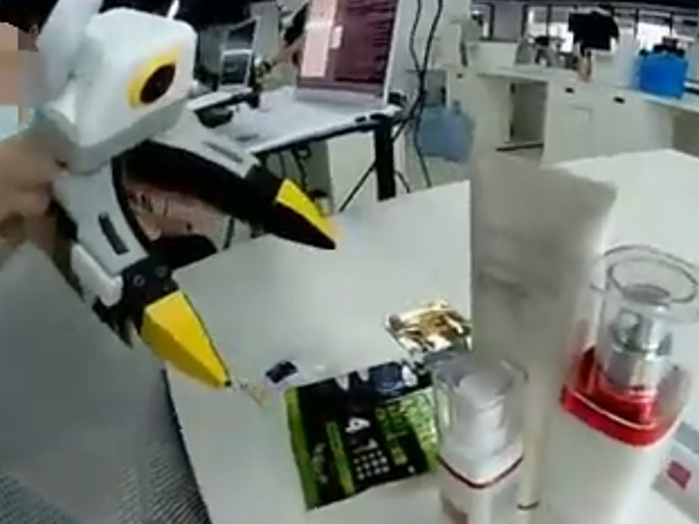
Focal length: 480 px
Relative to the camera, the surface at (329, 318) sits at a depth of 43.2 cm.
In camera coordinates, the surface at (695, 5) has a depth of 378.4 cm.
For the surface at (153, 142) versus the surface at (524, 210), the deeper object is the surface at (153, 142).
